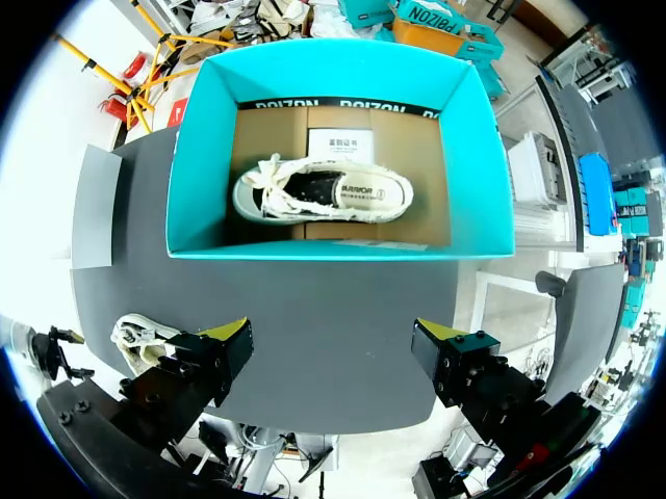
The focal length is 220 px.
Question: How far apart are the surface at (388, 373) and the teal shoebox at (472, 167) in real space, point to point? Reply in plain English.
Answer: The straight-line distance between the surface at (388, 373) and the teal shoebox at (472, 167) is 15.0in.

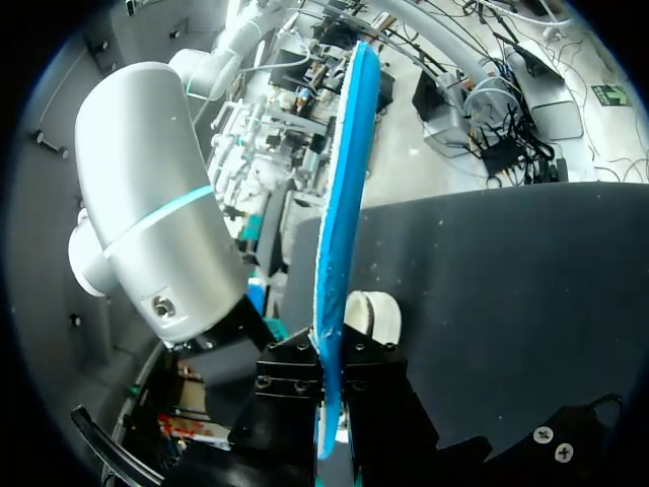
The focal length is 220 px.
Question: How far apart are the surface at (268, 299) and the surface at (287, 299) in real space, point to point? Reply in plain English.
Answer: The straight-line distance between the surface at (268, 299) and the surface at (287, 299) is 30.0in.

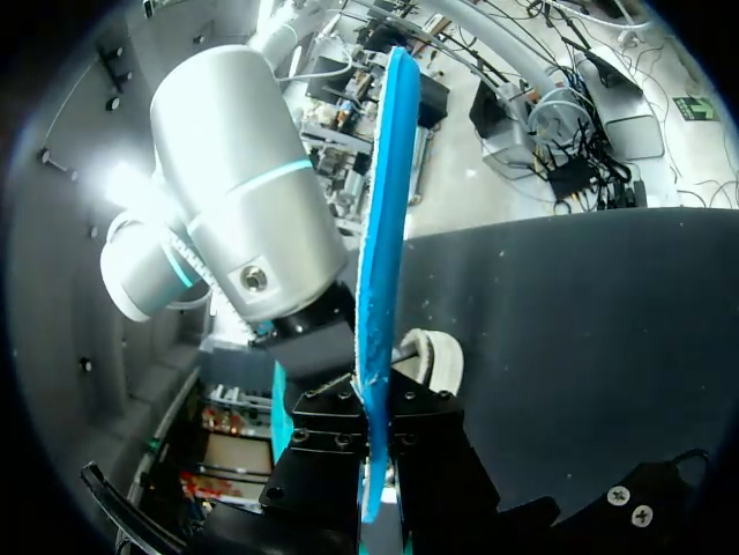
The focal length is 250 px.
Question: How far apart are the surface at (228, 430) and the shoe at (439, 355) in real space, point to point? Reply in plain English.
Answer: The straight-line distance between the surface at (228, 430) and the shoe at (439, 355) is 177.9in.

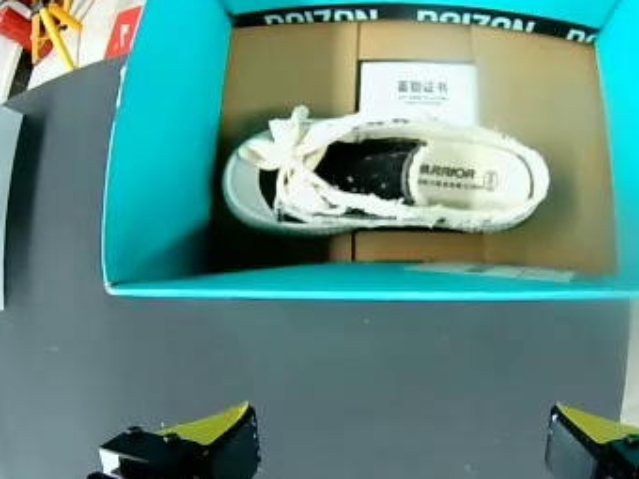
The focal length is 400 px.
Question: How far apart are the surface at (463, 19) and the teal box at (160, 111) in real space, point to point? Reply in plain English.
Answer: The straight-line distance between the surface at (463, 19) and the teal box at (160, 111) is 11.3in.

